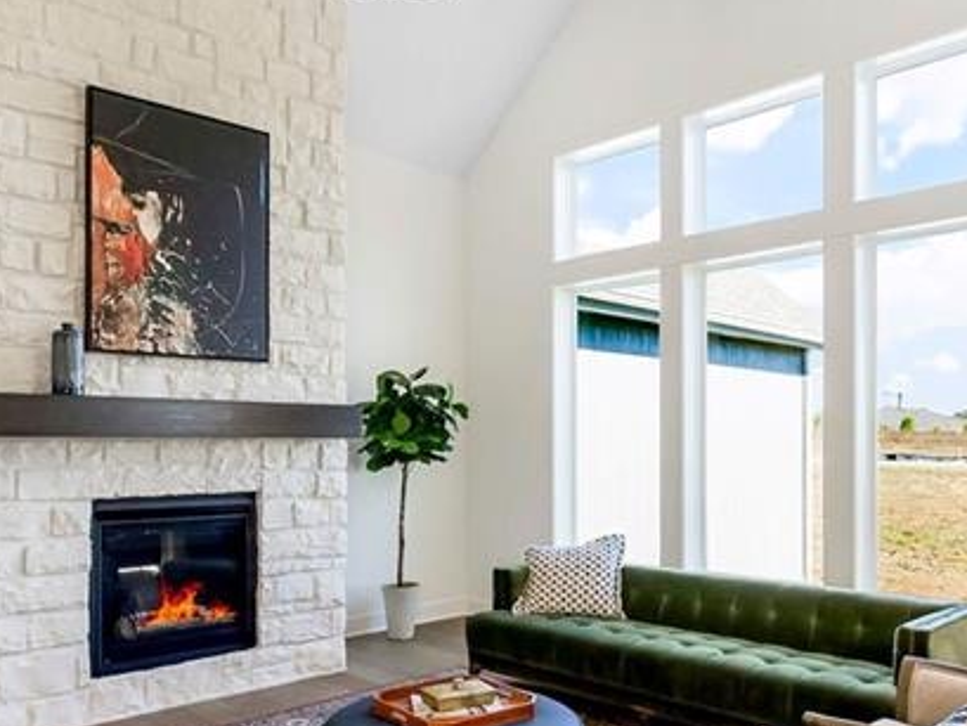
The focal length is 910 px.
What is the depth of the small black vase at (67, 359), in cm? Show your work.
Edges: (67, 322), (67, 395)
True size ≈ 33.0 cm
Apparent size = 395 − 322 = 73 px
Depth = focal length × true size ÷ apparent size = 910 × 33.0 ÷ 73 = 411.4 cm
